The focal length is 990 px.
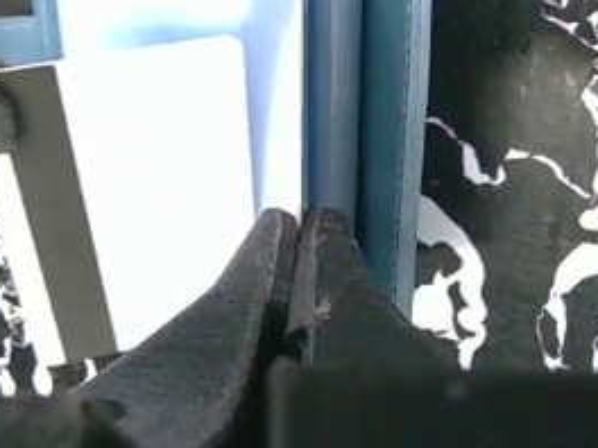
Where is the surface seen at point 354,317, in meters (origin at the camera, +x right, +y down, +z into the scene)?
(0.006, 0.009, 0.099)

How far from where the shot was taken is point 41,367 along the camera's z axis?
330 mm

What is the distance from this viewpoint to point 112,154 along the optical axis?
0.636ft

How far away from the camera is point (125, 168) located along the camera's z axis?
0.195m

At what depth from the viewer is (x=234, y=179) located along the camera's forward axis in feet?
0.636

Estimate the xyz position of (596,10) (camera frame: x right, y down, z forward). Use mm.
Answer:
(67, -48, 213)

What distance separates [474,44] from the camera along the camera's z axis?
0.227 metres

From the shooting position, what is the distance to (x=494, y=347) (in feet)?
0.862

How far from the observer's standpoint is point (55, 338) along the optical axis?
0.217 m

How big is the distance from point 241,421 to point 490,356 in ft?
0.661

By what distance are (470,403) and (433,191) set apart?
21.7 centimetres

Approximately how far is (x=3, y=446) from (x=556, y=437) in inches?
0.74

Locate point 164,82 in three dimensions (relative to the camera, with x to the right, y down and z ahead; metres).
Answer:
(-0.025, -0.027, 0.187)

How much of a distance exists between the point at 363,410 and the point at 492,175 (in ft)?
0.690

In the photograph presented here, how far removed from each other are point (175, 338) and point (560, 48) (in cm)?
15.3

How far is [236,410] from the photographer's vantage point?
74 millimetres

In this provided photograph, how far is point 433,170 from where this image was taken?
246 mm
